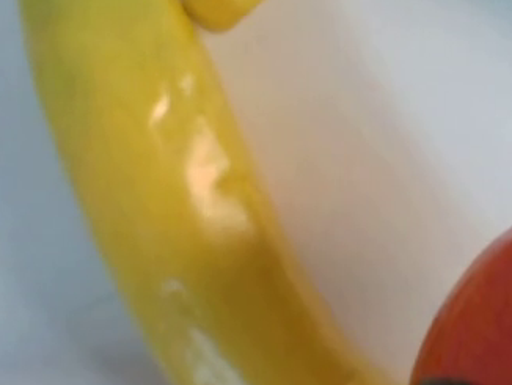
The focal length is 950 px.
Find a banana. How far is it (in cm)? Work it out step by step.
Pixel: (245, 343)
Endpoints: (104, 256), (255, 173)
Apparent size = √((255 - 104)² + (256 - 173)²) = 172 px
Actual size ≈ 3.3 cm
Distance from the camera = focal length × actual size / apparent size = 950 × 3.3 / 172 = 18.2 cm
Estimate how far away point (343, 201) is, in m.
0.211
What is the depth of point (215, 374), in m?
0.183
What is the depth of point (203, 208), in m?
0.179
